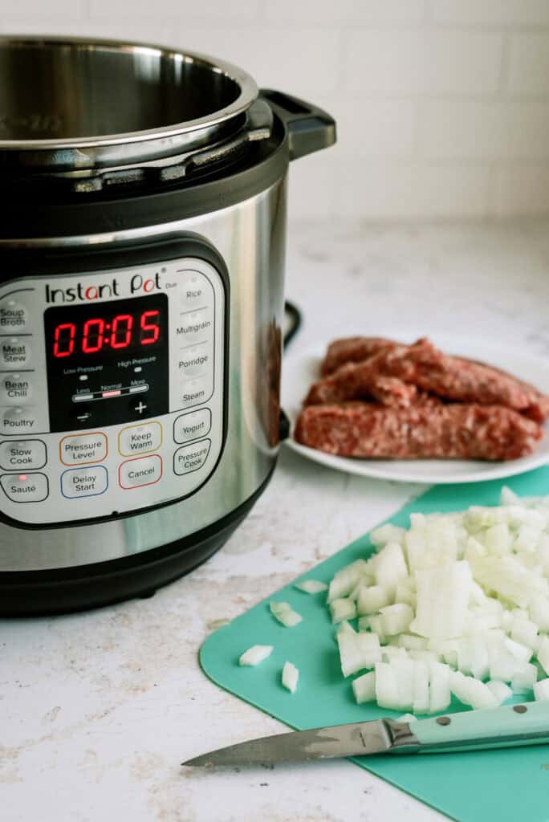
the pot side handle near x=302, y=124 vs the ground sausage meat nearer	pot side handle
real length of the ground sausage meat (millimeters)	184
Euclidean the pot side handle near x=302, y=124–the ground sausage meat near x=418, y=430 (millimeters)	274
